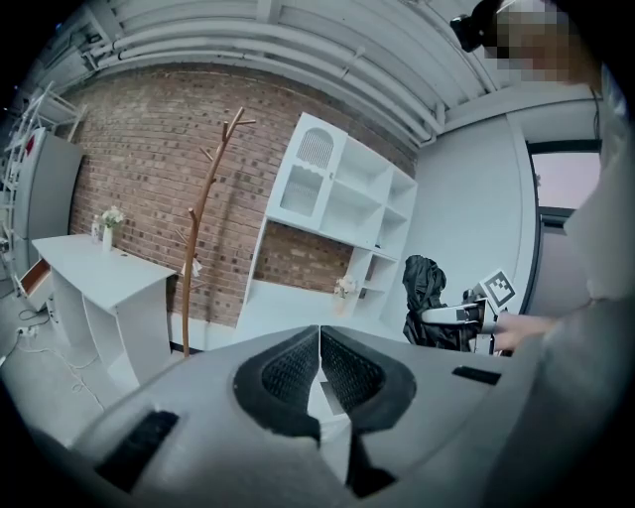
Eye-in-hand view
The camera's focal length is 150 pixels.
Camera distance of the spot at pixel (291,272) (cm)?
roughly 113.0 centimeters

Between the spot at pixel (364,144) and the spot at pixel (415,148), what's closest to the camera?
the spot at pixel (364,144)

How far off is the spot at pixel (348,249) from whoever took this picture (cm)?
roughly 126.0 centimeters

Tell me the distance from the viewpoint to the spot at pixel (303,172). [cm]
roughly 74.8 centimeters

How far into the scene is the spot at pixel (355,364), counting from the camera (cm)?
roughly 6.9 centimeters

